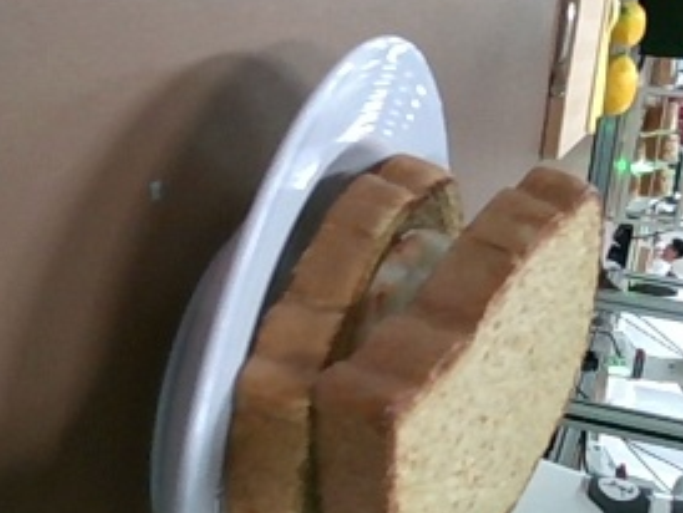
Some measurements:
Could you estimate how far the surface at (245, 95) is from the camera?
I'd say 263 mm.
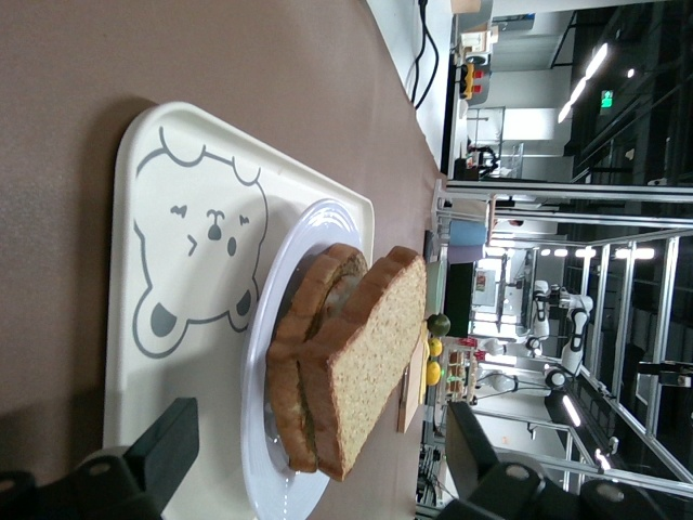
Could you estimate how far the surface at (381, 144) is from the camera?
I'd say 570 mm.
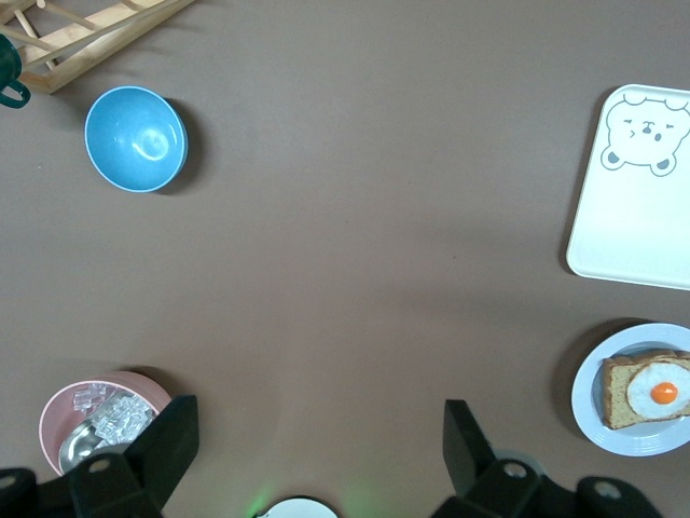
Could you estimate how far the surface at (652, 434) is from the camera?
I'd say 649 mm.
